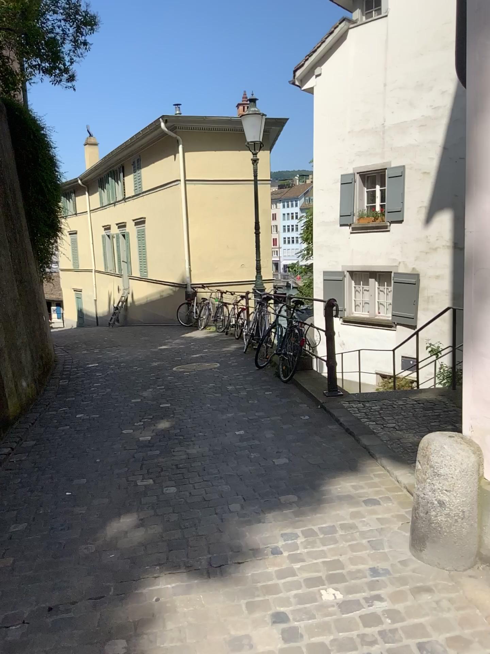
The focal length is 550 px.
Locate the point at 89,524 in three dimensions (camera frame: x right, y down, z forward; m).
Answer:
(-0.88, 1.11, 3.05)

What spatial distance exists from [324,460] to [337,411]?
116cm

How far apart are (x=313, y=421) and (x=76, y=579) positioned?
2581 millimetres

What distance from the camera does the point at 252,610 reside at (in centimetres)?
216

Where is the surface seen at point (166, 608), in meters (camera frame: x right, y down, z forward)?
(-0.33, 1.16, 2.24)

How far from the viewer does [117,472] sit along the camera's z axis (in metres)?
3.81

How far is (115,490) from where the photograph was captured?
3.49m

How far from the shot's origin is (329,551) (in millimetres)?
2551

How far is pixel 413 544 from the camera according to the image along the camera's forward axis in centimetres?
248

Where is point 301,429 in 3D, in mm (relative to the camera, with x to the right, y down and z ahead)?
(453, 855, 4484)

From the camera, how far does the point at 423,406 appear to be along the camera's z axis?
4551mm

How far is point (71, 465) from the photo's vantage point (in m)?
4.05

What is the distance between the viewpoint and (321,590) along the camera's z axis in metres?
2.27

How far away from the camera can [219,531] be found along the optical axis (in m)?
2.83

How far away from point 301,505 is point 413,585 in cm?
88

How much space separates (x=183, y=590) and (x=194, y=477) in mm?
1268
